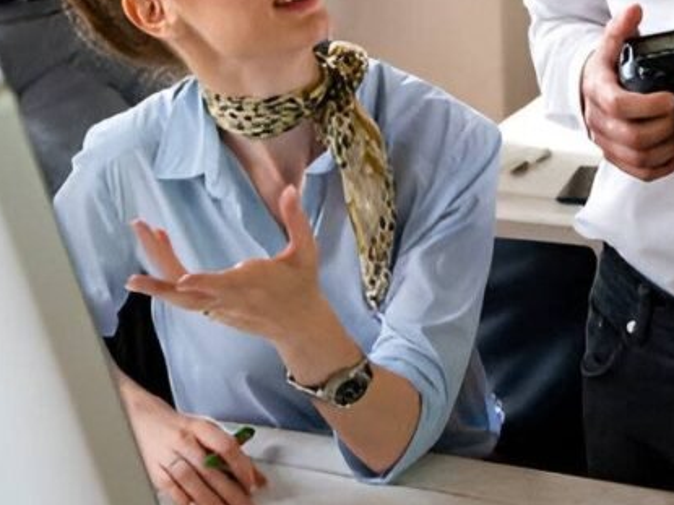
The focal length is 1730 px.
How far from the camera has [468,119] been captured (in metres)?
1.64

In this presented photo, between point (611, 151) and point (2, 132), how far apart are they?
0.77 meters

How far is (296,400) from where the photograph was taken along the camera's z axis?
164 cm

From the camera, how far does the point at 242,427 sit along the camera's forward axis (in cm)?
155

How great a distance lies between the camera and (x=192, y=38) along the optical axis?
5.38 ft

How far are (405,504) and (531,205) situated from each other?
94cm

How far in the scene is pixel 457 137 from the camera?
5.35 feet

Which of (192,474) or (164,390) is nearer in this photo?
(192,474)

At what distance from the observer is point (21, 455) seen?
821mm

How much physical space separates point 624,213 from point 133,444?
830 mm

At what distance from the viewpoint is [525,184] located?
2.41 meters

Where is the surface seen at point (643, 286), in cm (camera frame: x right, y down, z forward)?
(27, 3, 153)

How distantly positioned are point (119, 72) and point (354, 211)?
1.05 metres

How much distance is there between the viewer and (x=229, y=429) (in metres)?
1.61

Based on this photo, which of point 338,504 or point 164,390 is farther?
point 164,390

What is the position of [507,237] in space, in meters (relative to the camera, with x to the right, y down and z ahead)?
(0.22, -0.02, 2.21)

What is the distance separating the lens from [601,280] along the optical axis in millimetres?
1606

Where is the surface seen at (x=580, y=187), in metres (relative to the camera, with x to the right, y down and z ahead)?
(0.33, -0.09, 2.34)

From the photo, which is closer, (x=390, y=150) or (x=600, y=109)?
(x=600, y=109)

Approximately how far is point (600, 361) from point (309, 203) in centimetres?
31

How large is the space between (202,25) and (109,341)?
362mm
